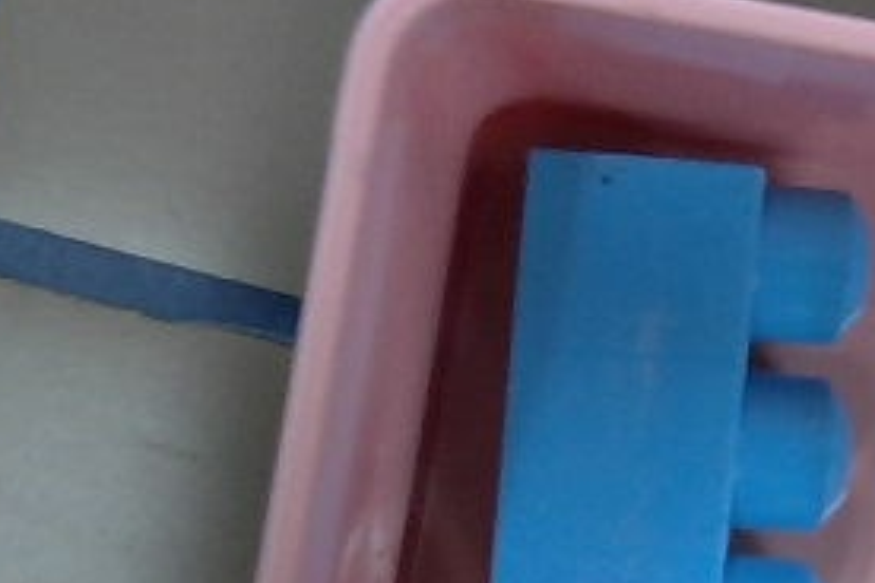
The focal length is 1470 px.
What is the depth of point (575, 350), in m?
0.234
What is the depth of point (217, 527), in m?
0.270
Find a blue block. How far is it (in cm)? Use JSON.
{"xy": [651, 451], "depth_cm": 23.5}
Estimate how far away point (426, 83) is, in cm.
18.4
